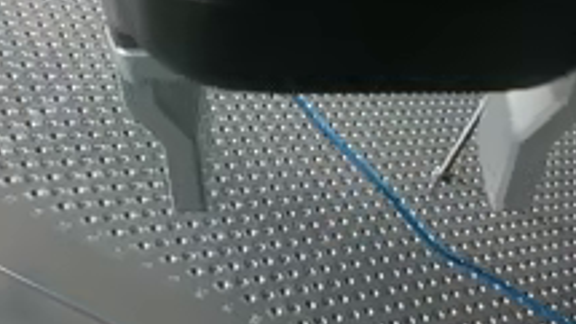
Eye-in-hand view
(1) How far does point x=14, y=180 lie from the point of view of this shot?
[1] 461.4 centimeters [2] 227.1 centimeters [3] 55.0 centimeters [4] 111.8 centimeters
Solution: 3
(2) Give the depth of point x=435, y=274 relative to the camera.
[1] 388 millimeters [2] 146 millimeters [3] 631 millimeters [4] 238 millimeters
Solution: 3
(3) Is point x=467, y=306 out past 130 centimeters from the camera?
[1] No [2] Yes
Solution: 1
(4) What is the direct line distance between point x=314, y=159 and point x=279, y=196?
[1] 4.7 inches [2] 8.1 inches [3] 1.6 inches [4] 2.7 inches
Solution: 4
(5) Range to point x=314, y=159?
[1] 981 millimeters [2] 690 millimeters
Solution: 2
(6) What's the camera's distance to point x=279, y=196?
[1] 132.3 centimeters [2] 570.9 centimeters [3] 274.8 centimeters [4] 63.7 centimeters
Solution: 4
